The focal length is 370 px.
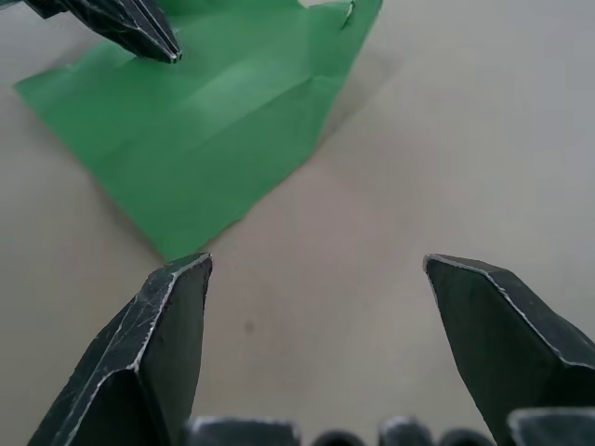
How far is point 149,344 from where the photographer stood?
0.061 m

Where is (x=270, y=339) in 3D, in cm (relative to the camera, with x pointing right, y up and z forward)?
(-1.1, -4.6, 14.0)

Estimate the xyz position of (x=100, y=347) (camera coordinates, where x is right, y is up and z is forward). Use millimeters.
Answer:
(-33, -21, 61)

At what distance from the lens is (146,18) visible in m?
0.172

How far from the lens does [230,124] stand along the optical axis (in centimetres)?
18.4

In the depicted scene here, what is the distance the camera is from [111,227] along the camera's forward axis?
0.163 m

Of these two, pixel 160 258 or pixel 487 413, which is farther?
pixel 160 258

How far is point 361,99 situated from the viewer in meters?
0.205

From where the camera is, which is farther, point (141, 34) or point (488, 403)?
point (141, 34)

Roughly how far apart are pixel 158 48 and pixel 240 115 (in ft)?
0.169

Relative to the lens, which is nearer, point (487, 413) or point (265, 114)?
point (487, 413)

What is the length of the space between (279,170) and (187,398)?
122mm

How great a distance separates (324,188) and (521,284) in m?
0.115

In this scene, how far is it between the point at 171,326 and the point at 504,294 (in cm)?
6.3

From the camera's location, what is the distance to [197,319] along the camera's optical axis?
86 mm

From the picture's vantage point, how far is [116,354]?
5.9cm

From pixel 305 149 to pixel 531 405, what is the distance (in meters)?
0.145

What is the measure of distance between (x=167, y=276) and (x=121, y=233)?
0.100 m

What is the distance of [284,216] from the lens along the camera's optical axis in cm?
17.2

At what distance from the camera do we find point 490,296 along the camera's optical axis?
72 mm

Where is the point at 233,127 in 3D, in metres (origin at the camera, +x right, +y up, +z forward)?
(-0.032, 0.047, 0.184)
